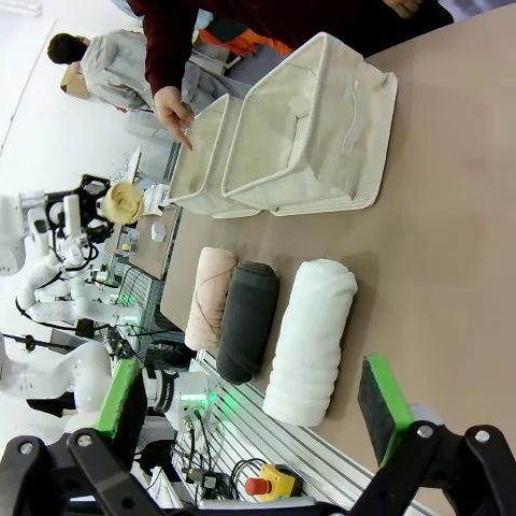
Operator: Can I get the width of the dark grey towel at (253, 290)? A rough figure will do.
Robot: 81 mm.
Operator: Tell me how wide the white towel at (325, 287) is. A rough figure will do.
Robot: 78 mm.
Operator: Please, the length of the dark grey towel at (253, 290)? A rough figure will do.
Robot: 209 mm.
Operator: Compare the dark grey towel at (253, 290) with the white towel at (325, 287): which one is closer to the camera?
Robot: The white towel.
